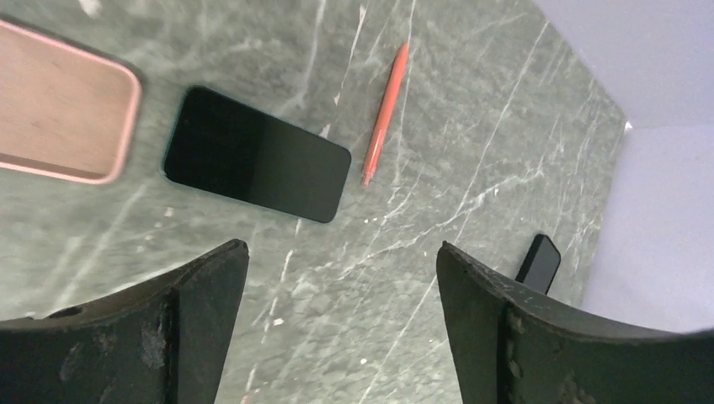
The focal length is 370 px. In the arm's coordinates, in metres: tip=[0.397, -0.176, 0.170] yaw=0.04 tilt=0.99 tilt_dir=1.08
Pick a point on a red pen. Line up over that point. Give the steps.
Red pen: at (386, 114)
Spot straight below the gripper: (221, 212)
Error right in the image ~ 0.148 m
Error up in the image ~ 0.086 m
Image right, in the arm's axes = (cos(yaw), sin(yaw)) = (cos(0.04), sin(0.04)) = (0.999, 0.040)
Image up, in the arm's axes = (-sin(yaw), cos(yaw)) = (-0.040, 0.999)
Move = error right * image right + error up * image up = 0.148 * (0.999, 0.040) + 0.086 * (-0.040, 0.999) = (0.144, 0.092) m
New position = tip + move = (0.397, -0.176) + (0.144, 0.092) = (0.541, -0.084) m
Distance to move = sqrt(0.144**2 + 0.092**2) = 0.171 m
Already lined up (within 0.02 m)? 0.171 >= 0.02, so no
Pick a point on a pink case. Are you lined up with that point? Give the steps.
Pink case: at (59, 114)
Spot straight below the gripper: (221, 212)
Error right in the image ~ -0.095 m
Error up in the image ~ 0.064 m
Image right, in the arm's axes = (cos(yaw), sin(yaw)) = (cos(0.04), sin(0.04)) = (0.999, 0.040)
Image up, in the arm's axes = (-sin(yaw), cos(yaw)) = (-0.040, 0.999)
Move = error right * image right + error up * image up = -0.095 * (0.999, 0.040) + 0.064 * (-0.040, 0.999) = (-0.097, 0.060) m
New position = tip + move = (0.397, -0.176) + (-0.097, 0.060) = (0.300, -0.116) m
Distance to move = sqrt((-0.097)**2 + 0.060**2) = 0.114 m
Lined up (within 0.02 m)? 0.114 >= 0.02, so no
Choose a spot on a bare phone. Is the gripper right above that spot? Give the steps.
Bare phone: at (257, 166)
Spot straight below the gripper: (221, 212)
Error right in the image ~ 0.023 m
Error up in the image ~ 0.035 m
Image right, in the arm's axes = (cos(yaw), sin(yaw)) = (cos(0.04), sin(0.04)) = (0.999, 0.040)
Image up, in the arm's axes = (-sin(yaw), cos(yaw)) = (-0.040, 0.999)
Move = error right * image right + error up * image up = 0.023 * (0.999, 0.040) + 0.035 * (-0.040, 0.999) = (0.022, 0.036) m
New position = tip + move = (0.397, -0.176) + (0.022, 0.036) = (0.419, -0.140) m
Distance to move = sqrt(0.022**2 + 0.036**2) = 0.042 m
Lined up (within 0.02 m)? 0.042 >= 0.02, so no
